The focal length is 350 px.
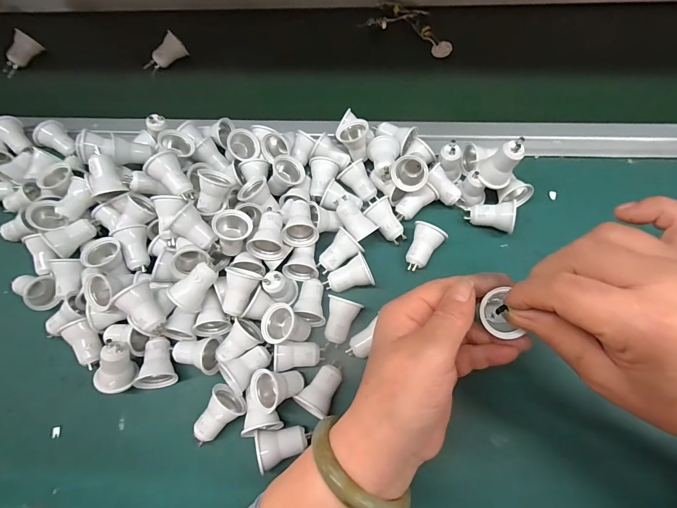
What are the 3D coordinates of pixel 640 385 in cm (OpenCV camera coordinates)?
(14.9, 6.5, 17.1)

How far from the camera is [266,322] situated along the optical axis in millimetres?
301

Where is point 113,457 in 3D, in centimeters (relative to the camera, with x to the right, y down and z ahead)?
(-19.9, 18.0, 30.6)

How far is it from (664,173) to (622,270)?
0.304 metres

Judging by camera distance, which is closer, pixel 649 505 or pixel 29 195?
pixel 649 505

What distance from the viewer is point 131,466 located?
0.990 ft

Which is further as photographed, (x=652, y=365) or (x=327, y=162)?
(x=327, y=162)

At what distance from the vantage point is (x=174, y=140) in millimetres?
354

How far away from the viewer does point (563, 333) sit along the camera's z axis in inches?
7.86

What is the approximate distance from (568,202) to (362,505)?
1.154ft

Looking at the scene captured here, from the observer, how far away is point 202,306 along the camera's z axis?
32.0 cm

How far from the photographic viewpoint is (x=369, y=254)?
0.349 m

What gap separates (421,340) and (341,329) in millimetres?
120

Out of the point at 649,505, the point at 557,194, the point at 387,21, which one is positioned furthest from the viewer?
the point at 387,21

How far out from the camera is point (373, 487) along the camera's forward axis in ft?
0.651

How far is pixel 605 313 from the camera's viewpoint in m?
0.168

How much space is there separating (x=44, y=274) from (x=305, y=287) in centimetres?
26.7

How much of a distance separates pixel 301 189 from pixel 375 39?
0.276 meters

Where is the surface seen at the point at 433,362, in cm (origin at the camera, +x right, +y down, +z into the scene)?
(5.3, 6.0, 19.2)

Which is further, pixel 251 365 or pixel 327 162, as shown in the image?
pixel 327 162

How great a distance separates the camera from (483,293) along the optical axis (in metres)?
0.240

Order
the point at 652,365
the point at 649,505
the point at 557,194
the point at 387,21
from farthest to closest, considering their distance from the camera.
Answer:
the point at 387,21
the point at 557,194
the point at 649,505
the point at 652,365

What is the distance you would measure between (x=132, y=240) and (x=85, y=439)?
185mm
